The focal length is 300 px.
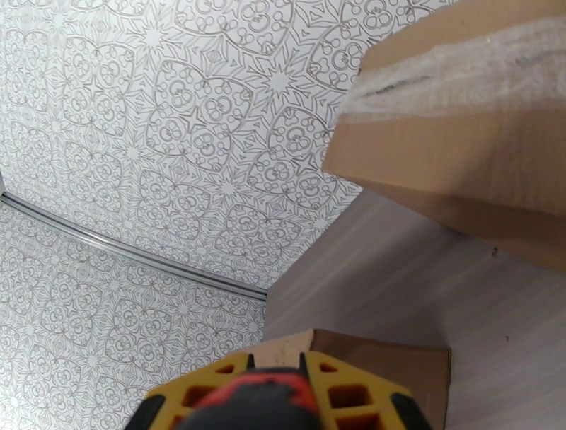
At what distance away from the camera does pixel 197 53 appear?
1.228 feet

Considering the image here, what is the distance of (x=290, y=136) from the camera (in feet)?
1.559

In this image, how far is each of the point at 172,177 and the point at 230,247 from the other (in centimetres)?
24.0

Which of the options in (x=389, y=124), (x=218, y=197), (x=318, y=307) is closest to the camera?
(x=389, y=124)

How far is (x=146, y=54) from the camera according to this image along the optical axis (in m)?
0.374

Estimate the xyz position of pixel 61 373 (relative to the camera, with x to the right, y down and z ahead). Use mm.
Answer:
(-539, 387, 482)

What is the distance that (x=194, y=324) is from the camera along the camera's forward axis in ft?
2.416

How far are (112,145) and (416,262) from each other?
567 mm

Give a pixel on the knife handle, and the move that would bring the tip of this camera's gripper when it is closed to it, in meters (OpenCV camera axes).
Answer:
[262, 404], offset (-0.006, -0.009, -0.037)

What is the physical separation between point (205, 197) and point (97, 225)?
37.6 centimetres

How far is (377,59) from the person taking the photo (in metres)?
0.212

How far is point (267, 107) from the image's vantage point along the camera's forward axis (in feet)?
1.441

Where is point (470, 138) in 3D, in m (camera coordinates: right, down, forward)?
(0.083, -0.034, 0.104)

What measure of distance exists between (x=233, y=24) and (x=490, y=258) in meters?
0.419

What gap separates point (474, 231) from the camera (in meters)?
0.202

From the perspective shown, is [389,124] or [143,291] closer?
[389,124]

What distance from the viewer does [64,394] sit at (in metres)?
0.452

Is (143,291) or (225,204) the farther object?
(143,291)
